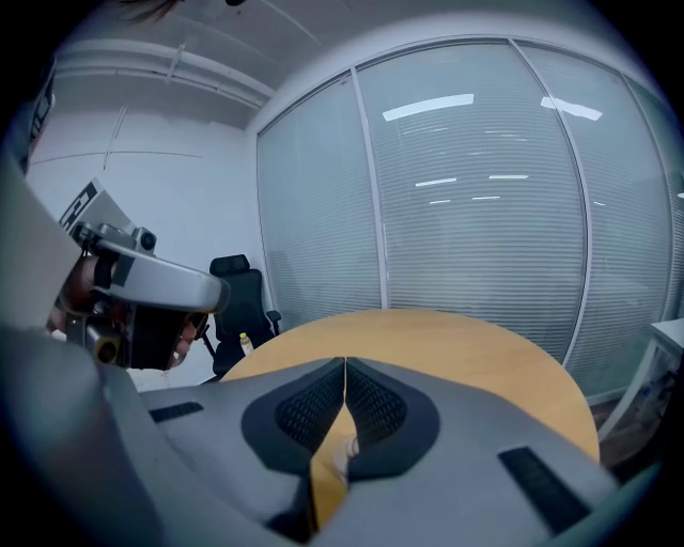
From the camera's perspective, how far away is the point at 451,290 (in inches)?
27.64

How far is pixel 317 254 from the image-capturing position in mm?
1060

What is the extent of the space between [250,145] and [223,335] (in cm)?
180.6

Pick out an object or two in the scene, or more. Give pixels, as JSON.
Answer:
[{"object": "container", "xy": [348, 449]}]

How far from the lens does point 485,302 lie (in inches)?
24.51

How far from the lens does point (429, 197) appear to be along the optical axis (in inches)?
26.21

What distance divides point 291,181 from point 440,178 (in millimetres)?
976

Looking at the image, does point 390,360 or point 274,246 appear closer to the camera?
point 390,360

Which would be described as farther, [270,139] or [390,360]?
[270,139]

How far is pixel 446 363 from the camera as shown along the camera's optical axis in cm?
37.7

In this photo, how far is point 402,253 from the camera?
79.6 centimetres

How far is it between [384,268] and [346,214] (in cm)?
38.0

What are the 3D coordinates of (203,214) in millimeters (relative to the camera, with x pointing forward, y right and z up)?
(1079, -1221, 547)

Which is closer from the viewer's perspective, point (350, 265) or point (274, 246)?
point (350, 265)

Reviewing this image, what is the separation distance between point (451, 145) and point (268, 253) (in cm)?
146.3

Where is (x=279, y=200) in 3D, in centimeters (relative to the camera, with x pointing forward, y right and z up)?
(114.4, -51.2, 60.4)

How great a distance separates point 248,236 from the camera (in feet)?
4.621

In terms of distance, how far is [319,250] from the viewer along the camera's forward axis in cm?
105.0
